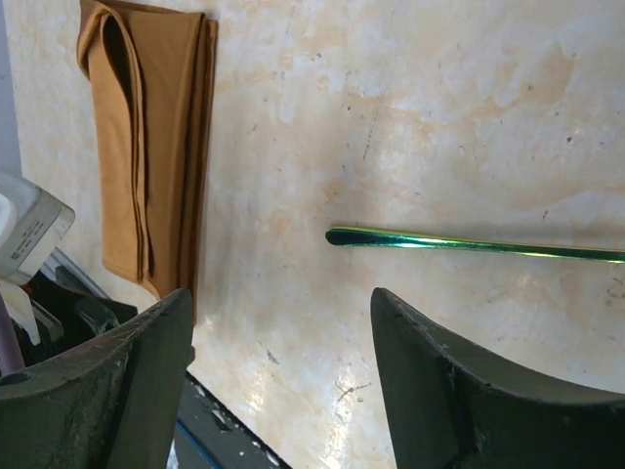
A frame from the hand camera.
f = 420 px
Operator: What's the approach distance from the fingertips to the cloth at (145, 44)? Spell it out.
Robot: Twenty-four centimetres.
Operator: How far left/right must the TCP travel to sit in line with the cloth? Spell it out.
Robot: Left eleven centimetres.
